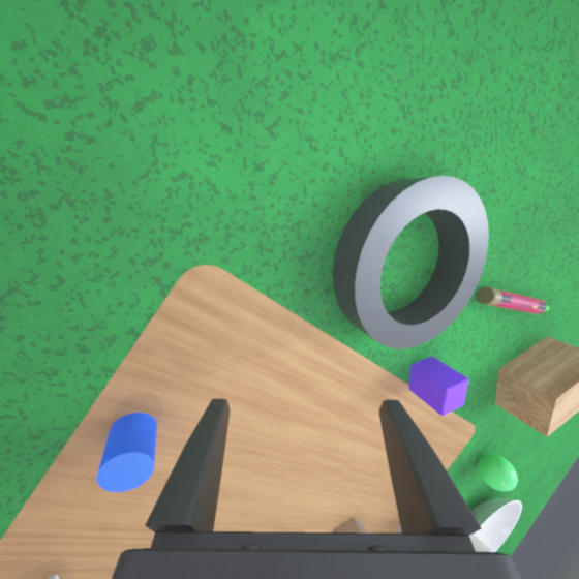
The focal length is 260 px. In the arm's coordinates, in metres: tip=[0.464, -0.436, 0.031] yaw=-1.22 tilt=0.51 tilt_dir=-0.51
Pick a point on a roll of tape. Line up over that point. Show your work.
Roll of tape: at (373, 245)
Where the gripper would land: (269, 349)
Error right in the picture: about 0.054 m
Error up in the picture: about 0.066 m
Picture right, in the arm's axes = (cos(yaw), sin(yaw)) = (cos(-1.22), sin(-1.22)) = (0.344, -0.939)
Picture up, in the arm's axes = (-sin(yaw), cos(yaw)) = (0.939, 0.344)
Move = error right * picture right + error up * picture up = 0.054 * (0.344, -0.939) + 0.066 * (0.939, 0.344) = (0.081, -0.028) m
Target = tip + move = (0.464, -0.436) + (0.081, -0.028) = (0.545, -0.464) m
Distance to move = sqrt(0.081^2 + (-0.028)^2) = 0.086 m
Lined up already (within 0.02 m)? 0.086 >= 0.02, so no
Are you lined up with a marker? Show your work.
Marker: at (511, 301)
Where the gripper would land: (269, 349)
Error right in the picture: about 0.222 m
Error up in the picture: about 0.004 m
Picture right, in the arm's axes = (cos(yaw), sin(yaw)) = (cos(-1.22), sin(-1.22)) = (0.344, -0.939)
Picture up, in the arm's axes = (-sin(yaw), cos(yaw)) = (0.939, 0.344)
Move = error right * picture right + error up * picture up = 0.222 * (0.344, -0.939) + 0.004 * (0.939, 0.344) = (0.080, -0.207) m
Target = tip + move = (0.464, -0.436) + (0.080, -0.207) = (0.544, -0.643) m
Distance to move = sqrt(0.080^2 + (-0.207)^2) = 0.222 m
Lined up (within 0.02 m)? 0.222 >= 0.02, so no
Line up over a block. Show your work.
Block: at (437, 385)
Where the gripper would land: (269, 349)
Error right in the picture: about 0.129 m
Error up in the picture: about -0.047 m
Picture right, in the arm's axes = (cos(yaw), sin(yaw)) = (cos(-1.22), sin(-1.22)) = (0.344, -0.939)
Picture up, in the arm's axes = (-sin(yaw), cos(yaw)) = (0.939, 0.344)
Move = error right * picture right + error up * picture up = 0.129 * (0.344, -0.939) + (-0.047) * (0.939, 0.344) = (0.000, -0.137) m
Target = tip + move = (0.464, -0.436) + (0.000, -0.137) = (0.464, -0.573) m
Distance to move = sqrt(0.000^2 + (-0.137)^2) = 0.137 m
Lined up already (within 0.02 m)? 0.137 >= 0.02, so no
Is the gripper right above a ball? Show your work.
Ball: at (497, 473)
Where the gripper would land: (269, 349)
Error right in the picture: about 0.283 m
Error up in the picture: about -0.230 m
Picture right, in the arm's axes = (cos(yaw), sin(yaw)) = (cos(-1.22), sin(-1.22)) = (0.344, -0.939)
Picture up, in the arm's axes = (-sin(yaw), cos(yaw)) = (0.939, 0.344)
Move = error right * picture right + error up * picture up = 0.283 * (0.344, -0.939) + (-0.230) * (0.939, 0.344) = (-0.119, -0.345) m
Target = tip + move = (0.464, -0.436) + (-0.119, -0.345) = (0.345, -0.781) m
Distance to move = sqrt((-0.119)^2 + (-0.345)^2) = 0.365 m
Lined up (within 0.02 m)? 0.365 >= 0.02, so no
